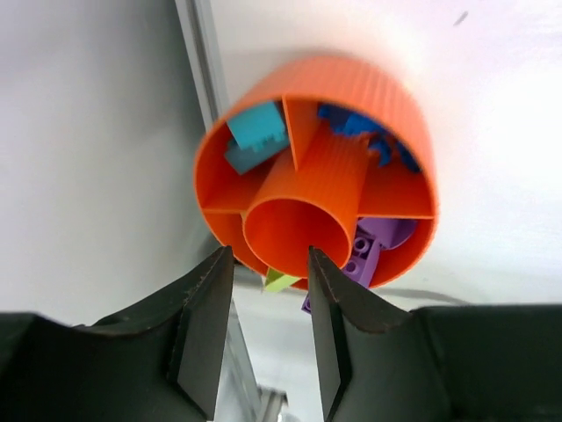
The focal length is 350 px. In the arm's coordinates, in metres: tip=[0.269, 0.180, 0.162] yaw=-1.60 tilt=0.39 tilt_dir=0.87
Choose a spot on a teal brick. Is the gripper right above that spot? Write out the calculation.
Teal brick: pixel (258, 127)
Going straight down, the gripper lands at: (334, 123)
Offset right in the picture ≈ -0.027 m
Offset up in the picture ≈ 0.031 m
Picture right, in the arm's axes = (cos(yaw), sin(yaw)) = (cos(-1.60), sin(-1.60)) = (-0.029, -1.000)
Picture up, in the arm's axes = (-sin(yaw), cos(yaw)) = (1.000, -0.029)
Move = offset right × picture right + offset up × picture up = -0.027 × (-0.029, -1.000) + 0.031 × (1.000, -0.029) = (0.032, 0.026) m
Goal = tip + move = (0.269, 0.180) + (0.032, 0.026) = (0.301, 0.206) m
Length of the move = √(0.032² + 0.026²) = 0.041 m
Lined up (within 0.02 m)? 0.041 ≥ 0.02, so no
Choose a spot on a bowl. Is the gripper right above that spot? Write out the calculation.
Bowl: pixel (362, 98)
Going straight down, the gripper lands at: (334, 123)
Offset right in the picture ≈ 0.026 m
Offset up in the picture ≈ 0.049 m
Picture right, in the arm's axes = (cos(yaw), sin(yaw)) = (cos(-1.60), sin(-1.60)) = (-0.029, -1.000)
Picture up, in the arm's axes = (-sin(yaw), cos(yaw)) = (1.000, -0.029)
Move = offset right × picture right + offset up × picture up = 0.026 × (-0.029, -1.000) + 0.049 × (1.000, -0.029) = (0.048, -0.027) m
Goal = tip + move = (0.269, 0.180) + (0.048, -0.027) = (0.317, 0.153) m
Length of the move = √(0.048² + (-0.027)²) = 0.055 m
Lined up (within 0.02 m)? 0.055 ≥ 0.02, so no
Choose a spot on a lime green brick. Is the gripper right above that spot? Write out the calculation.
Lime green brick: pixel (283, 281)
Going straight down, the gripper lands at: (334, 123)
Offset right in the picture ≈ -0.011 m
Offset up in the picture ≈ -0.072 m
Picture right, in the arm's axes = (cos(yaw), sin(yaw)) = (cos(-1.60), sin(-1.60)) = (-0.029, -1.000)
Picture up, in the arm's axes = (-sin(yaw), cos(yaw)) = (1.000, -0.029)
Move = offset right × picture right + offset up × picture up = -0.011 × (-0.029, -1.000) + (-0.072) × (1.000, -0.029) = (-0.072, 0.013) m
Goal = tip + move = (0.269, 0.180) + (-0.072, 0.013) = (0.197, 0.193) m
Length of the move = √((-0.072)² + 0.013²) = 0.073 m
Lined up (within 0.02 m)? 0.073 ≥ 0.02, so no
